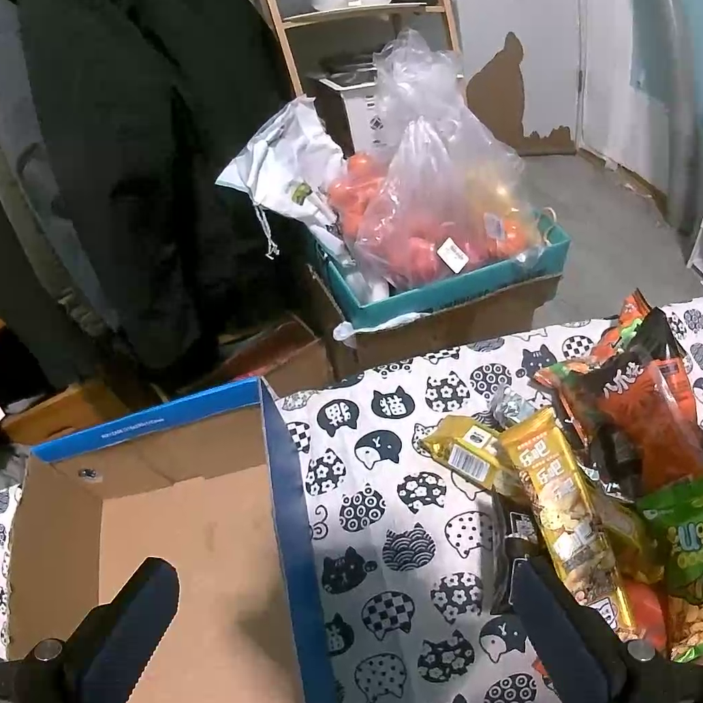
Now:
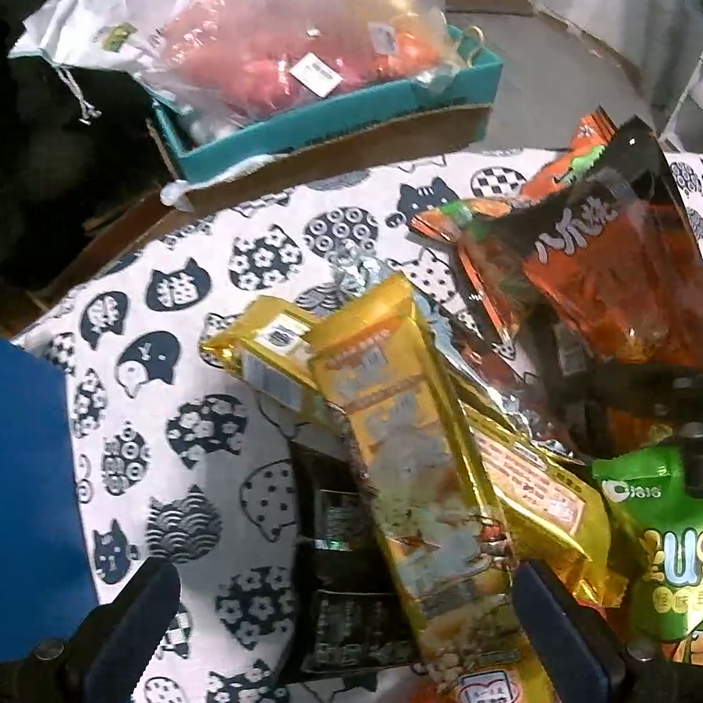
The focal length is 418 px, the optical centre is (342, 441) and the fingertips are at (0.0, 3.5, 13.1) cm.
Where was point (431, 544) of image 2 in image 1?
[569, 531]
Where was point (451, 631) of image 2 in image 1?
[580, 578]
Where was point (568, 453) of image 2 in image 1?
[624, 498]
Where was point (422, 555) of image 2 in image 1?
[564, 537]
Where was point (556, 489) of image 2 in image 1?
[620, 515]
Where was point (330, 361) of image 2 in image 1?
[518, 446]
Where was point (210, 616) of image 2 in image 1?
[427, 603]
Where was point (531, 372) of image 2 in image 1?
[600, 463]
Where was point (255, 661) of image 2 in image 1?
[454, 631]
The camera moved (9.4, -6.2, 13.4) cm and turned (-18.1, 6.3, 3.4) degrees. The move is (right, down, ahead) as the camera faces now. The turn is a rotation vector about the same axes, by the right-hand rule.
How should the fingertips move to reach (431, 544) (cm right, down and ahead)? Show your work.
Match in image 1: (569, 531)
Lens distortion: too large to triangulate
Estimated depth ~ 12.7 cm
Right of the camera ~ 2.8 cm
Down from the camera ~ 3.3 cm
Offset = (right, down, depth) - fingertips = (2.8, 3.3, 12.7) - (0.0, 3.5, 13.1) = (2.8, -0.2, -0.4) cm
Between the fingers? maybe
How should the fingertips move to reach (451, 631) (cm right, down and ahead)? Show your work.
Match in image 1: (580, 578)
Lens distortion: noticeable, but triangulation still works here
With the camera's turn undone = (580, 578) rotated by (18.1, -6.3, -3.4) degrees = (517, 426)
Disparity in y = 426 - 631 = -205 px
Pixels from centre = 426 - 441 = -15 px
Depth = (focal length * move down - pixels from centre * move ahead) / disparity = (418 * (-6.2) - (-15) * 13.4) / (-205) = (-2591.6 - (-201)) / (-205) = -2390.6 / (-205) = 11.7 cm
Right of the camera ~ 3.4 cm
Down from the camera ~ 5.9 cm
Offset = (right, down, depth) - fingertips = (3.4, 5.9, 11.7) - (0.0, 3.5, 13.1) = (3.4, 2.4, -1.4) cm
Between the fingers? no
